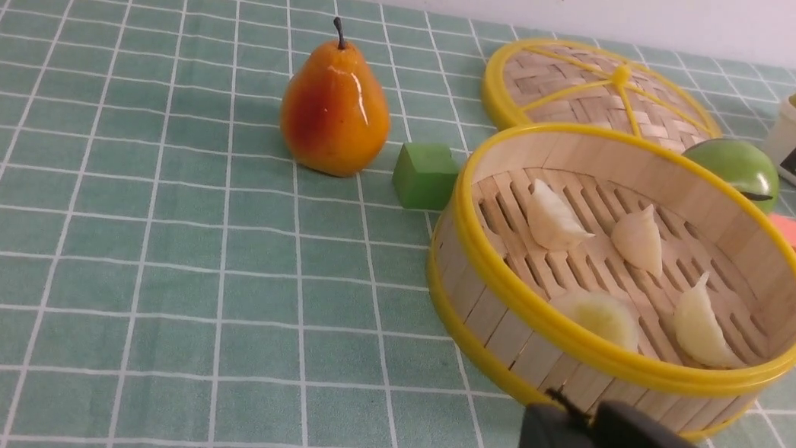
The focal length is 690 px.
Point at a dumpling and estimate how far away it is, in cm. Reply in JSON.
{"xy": [557, 232], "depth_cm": 43.6}
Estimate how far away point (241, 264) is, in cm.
42.7
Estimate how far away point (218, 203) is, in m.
0.46
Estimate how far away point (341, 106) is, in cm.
46.1
